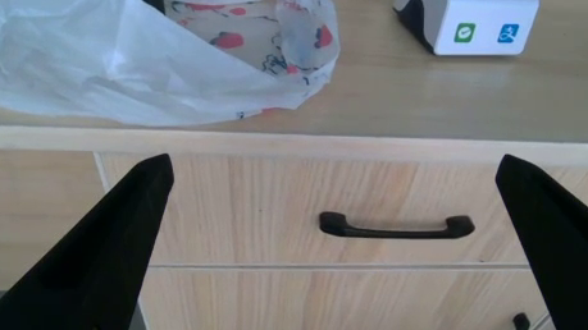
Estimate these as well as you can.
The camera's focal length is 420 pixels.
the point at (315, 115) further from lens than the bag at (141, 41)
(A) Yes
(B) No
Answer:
A
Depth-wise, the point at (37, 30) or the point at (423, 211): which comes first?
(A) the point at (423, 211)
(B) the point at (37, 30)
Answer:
B
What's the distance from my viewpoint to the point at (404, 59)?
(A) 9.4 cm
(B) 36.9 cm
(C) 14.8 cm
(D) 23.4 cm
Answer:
B
